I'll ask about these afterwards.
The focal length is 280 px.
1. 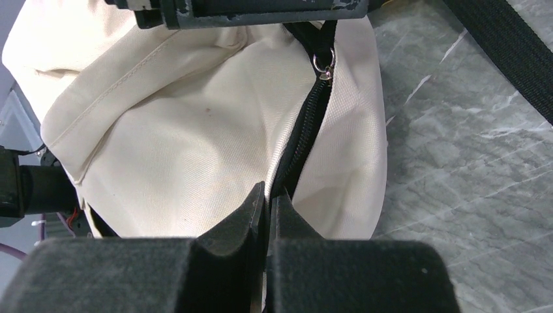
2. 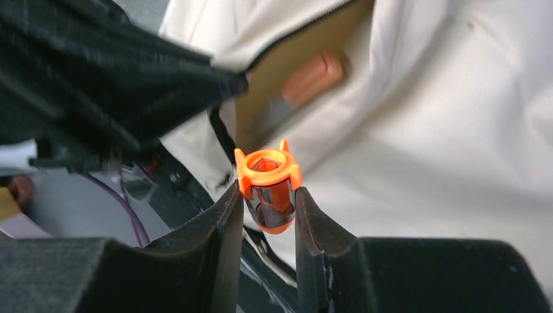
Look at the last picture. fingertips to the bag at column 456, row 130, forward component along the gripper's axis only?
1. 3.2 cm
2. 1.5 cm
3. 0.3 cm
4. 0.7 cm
1.
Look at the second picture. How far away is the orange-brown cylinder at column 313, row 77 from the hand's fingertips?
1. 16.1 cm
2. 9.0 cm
2.
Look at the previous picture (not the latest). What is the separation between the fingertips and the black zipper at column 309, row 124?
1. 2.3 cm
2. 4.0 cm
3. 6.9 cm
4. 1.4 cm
2.
